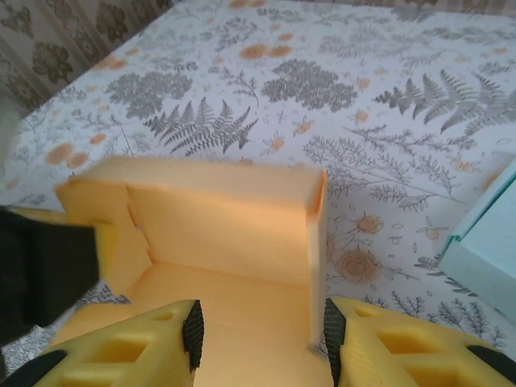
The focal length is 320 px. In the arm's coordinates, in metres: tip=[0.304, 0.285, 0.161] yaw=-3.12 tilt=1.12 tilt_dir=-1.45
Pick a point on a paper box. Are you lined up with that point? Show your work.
Paper box: pixel (218, 218)
Spot straight below the gripper: (309, 379)
Error right in the image ~ -0.041 m
Error up in the image ~ 0.081 m
Image right, in the arm's axes = (cos(yaw), sin(yaw)) = (cos(-3.12), sin(-3.12)) = (-1.000, -0.022)
Image up, in the arm's axes = (-sin(yaw), cos(yaw)) = (0.022, -1.000)
Move = error right * image right + error up * image up = -0.041 * (-1.000, -0.022) + 0.081 * (0.022, -1.000) = (0.043, -0.080) m
New position = tip + move = (0.304, 0.285) + (0.043, -0.080) = (0.347, 0.205) m
Distance to move = sqrt(0.043**2 + (-0.080)**2) = 0.091 m
Lined up (within 0.02 m)? 0.091 >= 0.02, so no
